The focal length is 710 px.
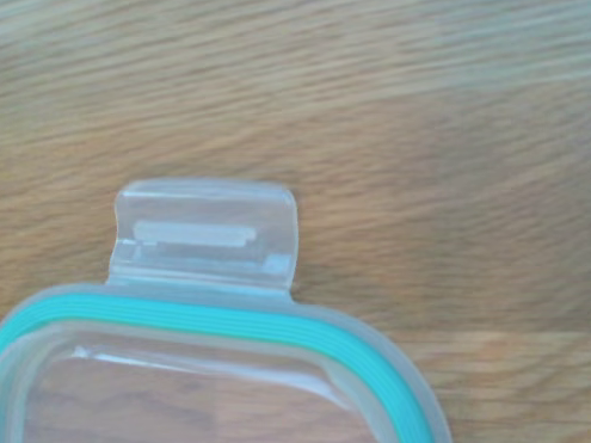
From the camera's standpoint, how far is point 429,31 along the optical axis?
159 mm

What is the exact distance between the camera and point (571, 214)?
14.5 centimetres

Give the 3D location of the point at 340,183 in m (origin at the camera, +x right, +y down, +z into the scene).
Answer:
(0.010, -0.009, 0.164)

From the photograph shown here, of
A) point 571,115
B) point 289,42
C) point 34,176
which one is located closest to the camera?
point 571,115

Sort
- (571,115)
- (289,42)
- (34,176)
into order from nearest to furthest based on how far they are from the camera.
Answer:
(571,115) → (289,42) → (34,176)

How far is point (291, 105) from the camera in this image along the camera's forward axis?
17.0 cm

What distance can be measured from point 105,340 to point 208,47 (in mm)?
79

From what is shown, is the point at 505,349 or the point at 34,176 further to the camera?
the point at 34,176

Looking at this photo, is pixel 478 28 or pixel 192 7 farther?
pixel 192 7

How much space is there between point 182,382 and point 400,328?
0.057 meters

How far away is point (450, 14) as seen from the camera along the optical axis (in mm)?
157

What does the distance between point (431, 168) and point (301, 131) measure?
1.26 inches

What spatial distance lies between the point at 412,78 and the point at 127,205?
0.078 m

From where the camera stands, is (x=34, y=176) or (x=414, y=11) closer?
(x=414, y=11)

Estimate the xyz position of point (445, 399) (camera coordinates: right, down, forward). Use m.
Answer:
(0.032, 0.038, 0.152)

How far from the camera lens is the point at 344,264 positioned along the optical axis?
0.162 m

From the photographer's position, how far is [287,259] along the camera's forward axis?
166 millimetres

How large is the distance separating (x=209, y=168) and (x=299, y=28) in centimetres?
4.0

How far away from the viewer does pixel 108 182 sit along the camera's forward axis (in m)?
0.188

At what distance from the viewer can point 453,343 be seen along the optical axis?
0.499ft

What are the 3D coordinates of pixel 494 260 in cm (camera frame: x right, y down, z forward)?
(4.2, 0.8, 15.0)

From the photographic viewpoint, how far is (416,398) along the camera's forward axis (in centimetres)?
15.3

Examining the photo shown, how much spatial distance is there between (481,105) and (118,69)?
9.4 centimetres
